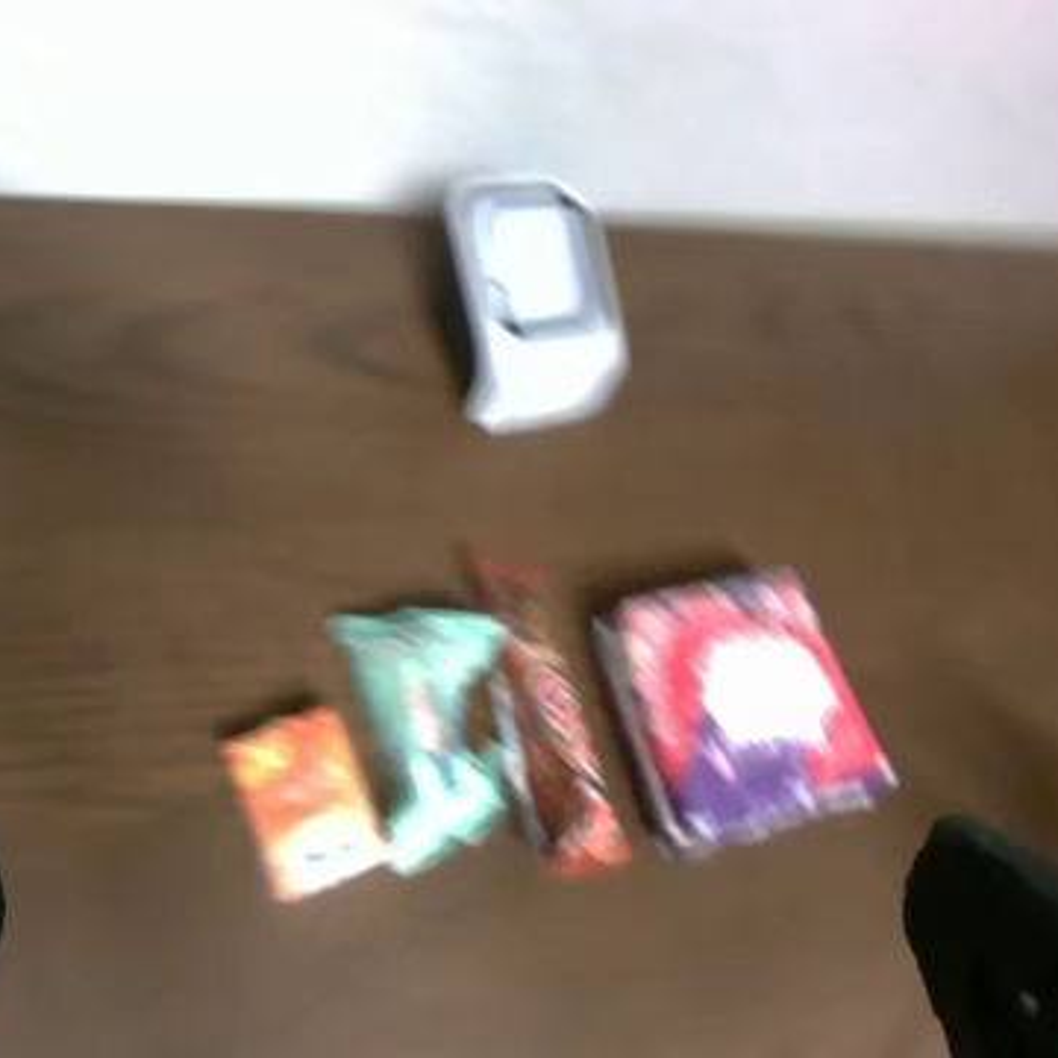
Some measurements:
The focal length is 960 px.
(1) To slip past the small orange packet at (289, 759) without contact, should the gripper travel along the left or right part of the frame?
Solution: Right.
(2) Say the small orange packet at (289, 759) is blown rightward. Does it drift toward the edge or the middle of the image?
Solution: The middle.
